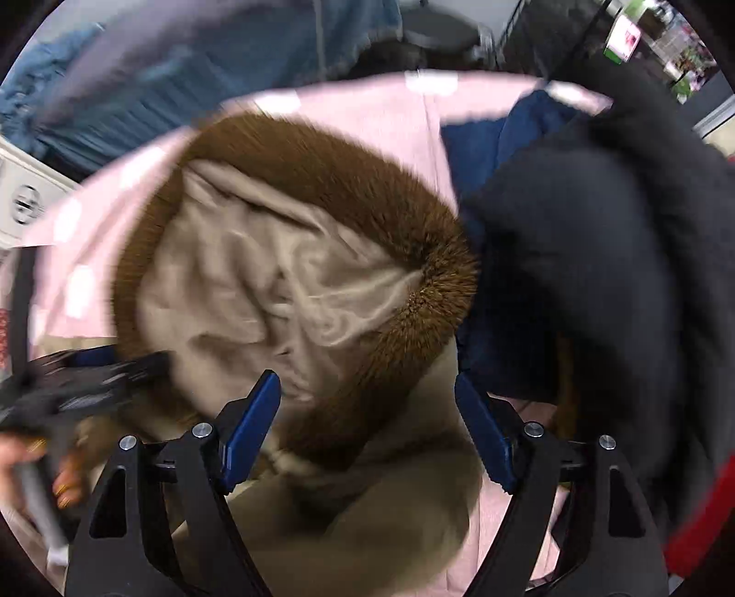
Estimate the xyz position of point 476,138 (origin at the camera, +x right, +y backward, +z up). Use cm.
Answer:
(9.9, -21.3, 14.6)

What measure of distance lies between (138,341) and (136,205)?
0.217 meters

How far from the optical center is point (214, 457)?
6.4 centimetres

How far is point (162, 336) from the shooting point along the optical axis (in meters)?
0.170

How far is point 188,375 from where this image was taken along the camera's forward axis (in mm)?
166

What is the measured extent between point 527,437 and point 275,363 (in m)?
0.162

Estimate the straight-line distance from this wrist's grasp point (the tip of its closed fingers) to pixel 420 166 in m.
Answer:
0.203

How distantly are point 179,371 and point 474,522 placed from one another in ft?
0.979

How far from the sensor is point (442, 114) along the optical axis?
0.250 meters

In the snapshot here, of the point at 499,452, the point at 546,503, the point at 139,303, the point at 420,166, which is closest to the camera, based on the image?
the point at 546,503

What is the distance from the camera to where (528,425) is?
0.070m

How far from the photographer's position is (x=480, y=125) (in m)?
0.213

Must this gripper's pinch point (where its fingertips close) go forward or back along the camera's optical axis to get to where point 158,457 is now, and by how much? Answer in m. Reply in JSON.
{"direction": "back", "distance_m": 0.073}

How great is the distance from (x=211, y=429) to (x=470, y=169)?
24.7 centimetres

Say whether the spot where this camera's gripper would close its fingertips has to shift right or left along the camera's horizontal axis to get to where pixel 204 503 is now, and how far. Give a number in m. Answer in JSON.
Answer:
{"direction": "left", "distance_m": 0.038}

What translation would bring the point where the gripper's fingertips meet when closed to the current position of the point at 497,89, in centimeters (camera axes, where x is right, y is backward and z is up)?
(16.3, -12.5, 30.2)

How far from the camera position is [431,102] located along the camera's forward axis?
0.254m

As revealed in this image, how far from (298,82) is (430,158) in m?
0.526

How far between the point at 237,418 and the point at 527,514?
0.086m

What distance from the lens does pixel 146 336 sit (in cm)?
17.0

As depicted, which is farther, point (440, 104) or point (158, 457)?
point (440, 104)

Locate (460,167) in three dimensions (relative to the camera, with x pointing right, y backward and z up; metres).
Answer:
(0.080, -0.218, 0.115)

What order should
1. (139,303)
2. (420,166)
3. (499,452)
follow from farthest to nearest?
(420,166) → (139,303) → (499,452)

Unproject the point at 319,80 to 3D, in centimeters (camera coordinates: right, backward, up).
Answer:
(-11.3, -51.7, 52.1)

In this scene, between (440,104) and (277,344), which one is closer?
(277,344)

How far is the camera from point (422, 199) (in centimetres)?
14.9

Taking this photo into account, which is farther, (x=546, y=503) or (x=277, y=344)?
(x=277, y=344)
